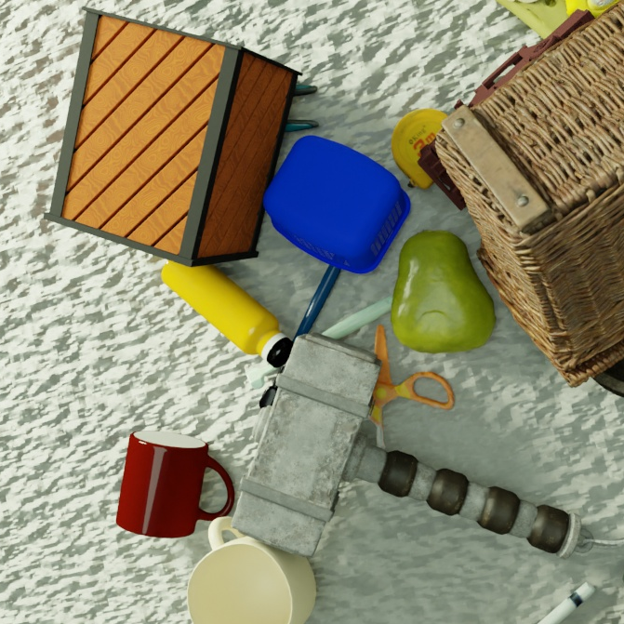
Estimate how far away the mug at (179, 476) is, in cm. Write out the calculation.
Edges: (119, 492), (235, 491)
True span parallel to the image plane: about 10.8 cm
Span in the image = sqrt((235 - 119)^2 + (492 - 491)^2) = 116 px
Focal length: about 850 px
Depth = focal length * true span / span in the image = 850 * 10.8 / 116 = 79.1 cm
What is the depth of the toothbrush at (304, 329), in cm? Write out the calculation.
Edges: (335, 267), (264, 407)
True span parallel to the image plane: about 14.4 cm
Span in the image = sqrt((335 - 264)^2 + (407 - 267)^2) = 157 px
Depth = focal length * true span / span in the image = 850 * 14.4 / 157 = 78.0 cm
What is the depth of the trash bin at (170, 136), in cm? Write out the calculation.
Edges: (196, 35), (147, 253)
True span parallel to the image plane: about 19.2 cm
Span in the image = sqrt((196 - 147)^2 + (253 - 35)^2) = 223 px
Depth = focal length * true span / span in the image = 850 * 19.2 / 223 = 73.2 cm
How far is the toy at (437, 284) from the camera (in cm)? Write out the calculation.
Edges: (442, 230), (442, 353)
True span parallel to the image plane: about 10.6 cm
Span in the image = 353 - 230 = 123 px
Depth = focal length * true span / span in the image = 850 * 10.6 / 123 = 73.3 cm
